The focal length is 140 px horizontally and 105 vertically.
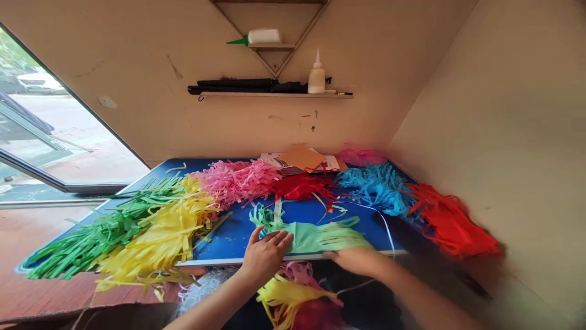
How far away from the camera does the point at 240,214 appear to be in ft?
1.54

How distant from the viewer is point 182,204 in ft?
1.38

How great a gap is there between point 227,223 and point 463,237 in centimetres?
65.6

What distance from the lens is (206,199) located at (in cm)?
46.3

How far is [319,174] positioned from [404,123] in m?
0.50

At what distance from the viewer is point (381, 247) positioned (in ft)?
1.34

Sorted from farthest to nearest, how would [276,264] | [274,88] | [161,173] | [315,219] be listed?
1. [161,173]
2. [274,88]
3. [315,219]
4. [276,264]

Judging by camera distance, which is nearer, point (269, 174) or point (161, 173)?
point (269, 174)

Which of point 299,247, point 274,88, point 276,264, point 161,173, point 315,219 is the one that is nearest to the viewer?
point 276,264

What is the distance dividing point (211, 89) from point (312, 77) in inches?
13.97

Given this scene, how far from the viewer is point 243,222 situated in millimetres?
447

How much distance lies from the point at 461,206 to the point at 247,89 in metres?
0.89

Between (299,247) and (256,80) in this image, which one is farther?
(256,80)

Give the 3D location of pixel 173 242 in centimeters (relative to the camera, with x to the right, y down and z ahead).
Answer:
(-31.2, 26.0, 36.6)

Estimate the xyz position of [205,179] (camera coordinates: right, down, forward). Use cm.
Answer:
(-34.1, 7.3, 53.9)

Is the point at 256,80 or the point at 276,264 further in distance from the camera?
the point at 256,80

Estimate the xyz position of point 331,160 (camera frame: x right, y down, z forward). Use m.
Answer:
(0.174, -0.026, 0.719)

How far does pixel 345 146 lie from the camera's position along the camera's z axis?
0.75m

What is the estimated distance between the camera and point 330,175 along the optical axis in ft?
2.16

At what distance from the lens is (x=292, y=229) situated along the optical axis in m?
0.40

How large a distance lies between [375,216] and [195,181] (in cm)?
69.0

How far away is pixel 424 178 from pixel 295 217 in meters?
0.61

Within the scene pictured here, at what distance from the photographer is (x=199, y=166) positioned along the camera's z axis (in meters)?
0.71
